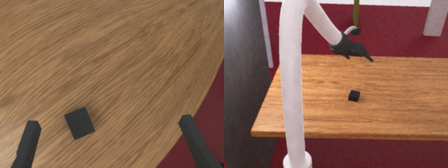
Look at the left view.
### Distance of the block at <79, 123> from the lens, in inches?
9.9 inches

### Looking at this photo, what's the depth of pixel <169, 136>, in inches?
13.4 inches

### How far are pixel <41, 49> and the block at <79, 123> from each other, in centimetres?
17.3 centimetres

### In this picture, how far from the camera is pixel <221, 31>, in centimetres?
57.2 centimetres

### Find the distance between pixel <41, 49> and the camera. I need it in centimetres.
27.6 centimetres

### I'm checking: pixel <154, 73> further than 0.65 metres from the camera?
no

